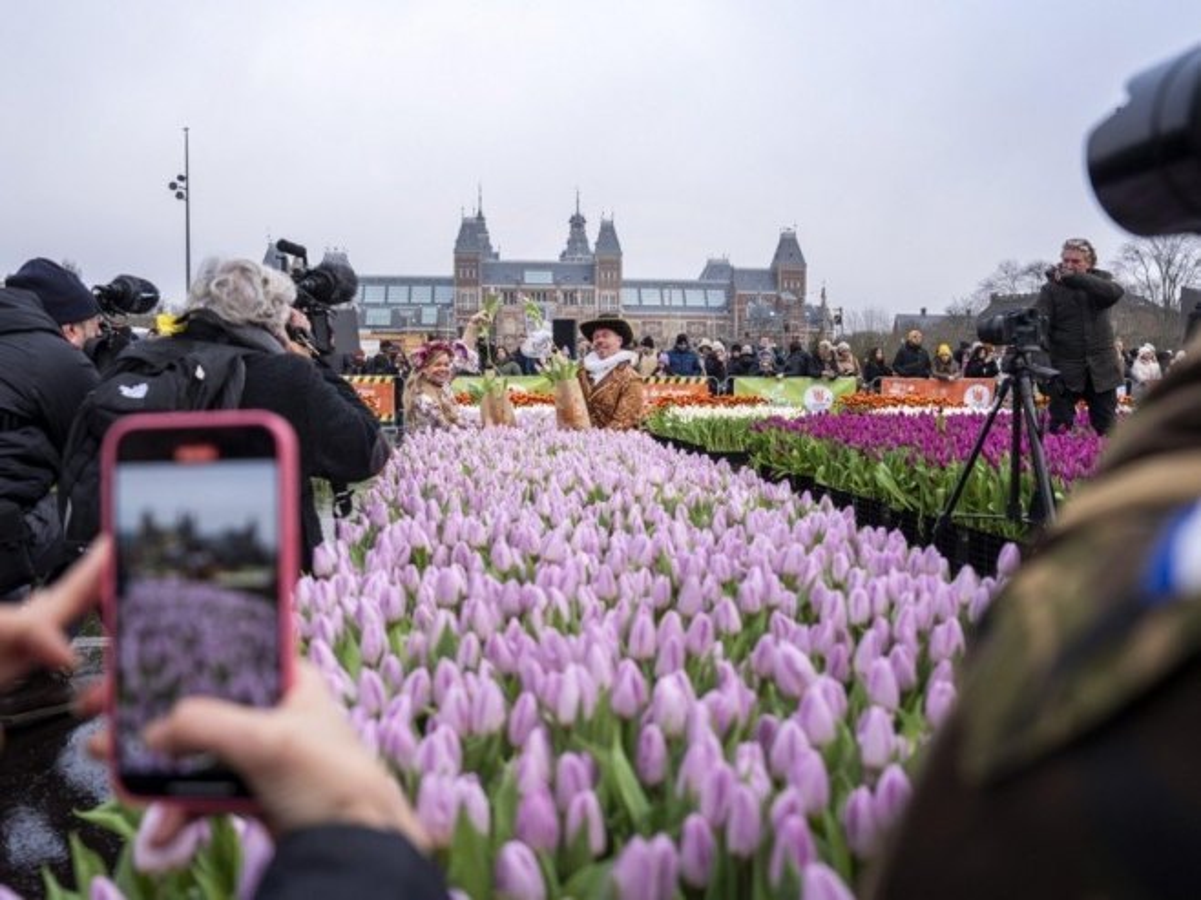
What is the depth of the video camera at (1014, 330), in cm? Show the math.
Opposite edges: (976, 330), (1044, 326)
Actual size ≈ 30.4 cm
Apparent size = √((1044 − 976)² + (330 − 326)²) = 68 px
Focal length ≈ 1230 px
Distance = focal length × actual size ÷ apparent size = 1230 × 30.4 ÷ 68 = 549.9 cm
